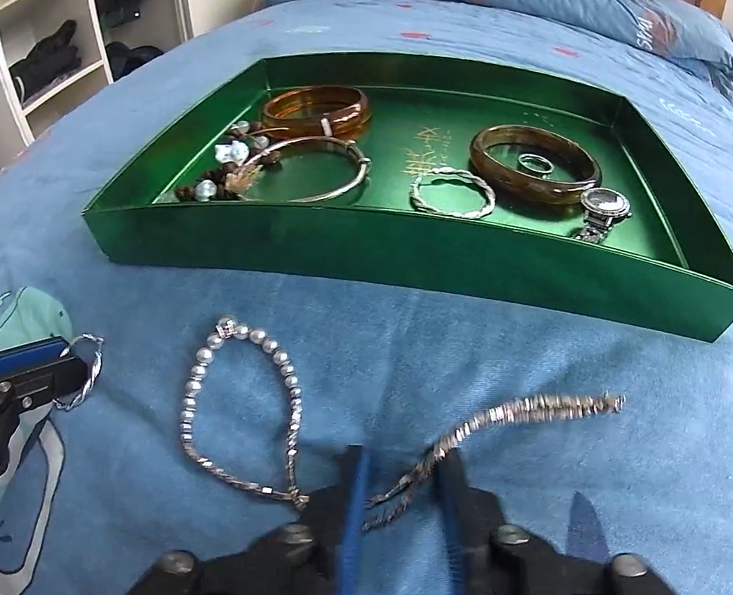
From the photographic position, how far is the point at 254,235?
14.4cm

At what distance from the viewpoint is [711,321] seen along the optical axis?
116mm

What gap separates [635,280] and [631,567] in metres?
0.10

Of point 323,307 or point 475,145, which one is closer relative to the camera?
point 323,307

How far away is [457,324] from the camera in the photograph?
13.5 cm

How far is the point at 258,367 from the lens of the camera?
130 mm

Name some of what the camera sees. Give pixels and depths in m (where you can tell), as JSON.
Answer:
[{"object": "green tray", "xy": [394, 249], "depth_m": 0.136}, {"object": "silver chain", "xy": [522, 411]}, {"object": "hoop", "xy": [90, 379]}, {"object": "pearl strand", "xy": [282, 360]}]

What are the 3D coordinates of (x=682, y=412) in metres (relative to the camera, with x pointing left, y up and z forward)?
(-0.116, -0.038, 0.105)

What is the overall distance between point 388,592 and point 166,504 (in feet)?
0.25

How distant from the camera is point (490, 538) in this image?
0.07m

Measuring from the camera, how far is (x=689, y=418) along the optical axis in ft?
0.34

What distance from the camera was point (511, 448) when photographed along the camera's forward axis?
10.5 centimetres

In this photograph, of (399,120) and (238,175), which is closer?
(238,175)

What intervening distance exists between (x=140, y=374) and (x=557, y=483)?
15.3 centimetres

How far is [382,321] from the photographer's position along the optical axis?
13.8cm

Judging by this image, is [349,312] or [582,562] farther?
[349,312]

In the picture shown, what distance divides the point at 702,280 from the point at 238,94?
12.14 inches

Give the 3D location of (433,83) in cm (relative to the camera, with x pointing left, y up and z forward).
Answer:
(-4.8, 17.3, 27.8)
